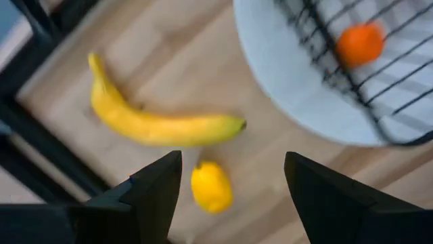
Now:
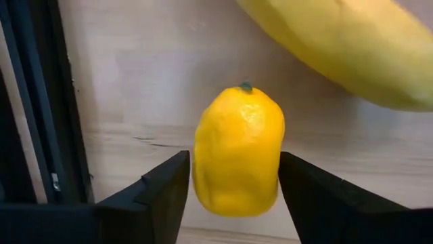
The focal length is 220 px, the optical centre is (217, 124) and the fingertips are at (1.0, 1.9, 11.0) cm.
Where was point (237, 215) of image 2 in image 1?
[218, 211]
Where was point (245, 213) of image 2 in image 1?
[221, 209]
